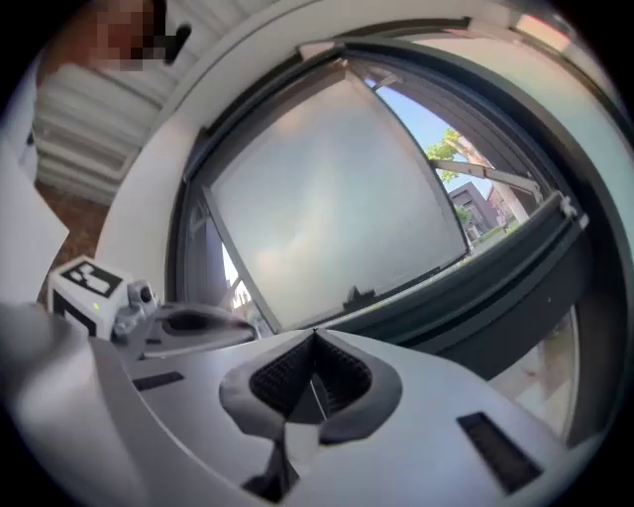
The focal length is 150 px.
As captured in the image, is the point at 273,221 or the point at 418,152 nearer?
the point at 418,152

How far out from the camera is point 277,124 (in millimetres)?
479

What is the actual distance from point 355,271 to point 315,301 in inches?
7.51

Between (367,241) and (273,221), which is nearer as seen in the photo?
(367,241)

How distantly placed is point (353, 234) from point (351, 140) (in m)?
0.324

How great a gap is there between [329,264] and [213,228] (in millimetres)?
533

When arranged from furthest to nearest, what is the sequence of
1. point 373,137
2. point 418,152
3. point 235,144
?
point 235,144 → point 373,137 → point 418,152

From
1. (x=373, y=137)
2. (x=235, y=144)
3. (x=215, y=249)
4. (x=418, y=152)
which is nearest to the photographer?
(x=418, y=152)

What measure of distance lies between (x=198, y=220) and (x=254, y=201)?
249 millimetres

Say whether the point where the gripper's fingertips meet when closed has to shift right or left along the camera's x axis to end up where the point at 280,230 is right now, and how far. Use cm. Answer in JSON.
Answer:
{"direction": "left", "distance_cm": 12.9}

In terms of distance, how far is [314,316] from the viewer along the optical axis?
562 millimetres

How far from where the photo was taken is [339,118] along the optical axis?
416 millimetres

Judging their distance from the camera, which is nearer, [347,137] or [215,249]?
[347,137]

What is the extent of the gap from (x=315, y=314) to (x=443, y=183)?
622 millimetres

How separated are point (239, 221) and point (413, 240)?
0.675m

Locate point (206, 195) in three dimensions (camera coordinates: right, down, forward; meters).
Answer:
(-0.511, -0.279, 0.575)

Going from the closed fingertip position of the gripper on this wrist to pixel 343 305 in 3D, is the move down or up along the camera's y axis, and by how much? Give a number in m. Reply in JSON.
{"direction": "down", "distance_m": 0.123}

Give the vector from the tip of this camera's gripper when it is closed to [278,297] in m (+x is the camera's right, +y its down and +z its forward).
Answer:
(-0.152, 0.123, 0.499)

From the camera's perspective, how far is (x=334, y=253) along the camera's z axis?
0.510 metres

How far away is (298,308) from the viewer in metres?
0.585

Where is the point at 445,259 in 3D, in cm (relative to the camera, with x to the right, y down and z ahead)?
(40.5, 1.3, 38.8)

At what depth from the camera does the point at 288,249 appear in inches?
21.93

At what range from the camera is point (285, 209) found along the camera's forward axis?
535 millimetres

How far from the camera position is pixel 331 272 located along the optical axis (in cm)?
52.3

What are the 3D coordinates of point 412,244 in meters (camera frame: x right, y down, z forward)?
(0.303, -0.037, 0.426)

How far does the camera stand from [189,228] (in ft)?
1.520

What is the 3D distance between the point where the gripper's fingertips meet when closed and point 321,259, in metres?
0.422
